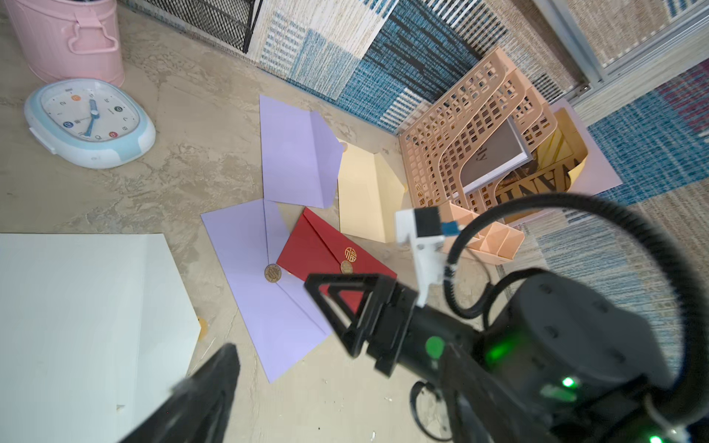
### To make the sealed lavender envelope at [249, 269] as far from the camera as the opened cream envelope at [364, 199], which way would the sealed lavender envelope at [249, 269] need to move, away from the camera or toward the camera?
away from the camera

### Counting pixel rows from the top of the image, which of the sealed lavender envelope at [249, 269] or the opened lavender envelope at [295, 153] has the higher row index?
the sealed lavender envelope

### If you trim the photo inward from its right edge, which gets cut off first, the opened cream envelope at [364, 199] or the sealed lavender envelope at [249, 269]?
the opened cream envelope

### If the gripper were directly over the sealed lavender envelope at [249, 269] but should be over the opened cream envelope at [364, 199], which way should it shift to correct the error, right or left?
right

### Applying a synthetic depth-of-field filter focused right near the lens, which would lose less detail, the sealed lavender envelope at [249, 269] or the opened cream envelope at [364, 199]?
the sealed lavender envelope

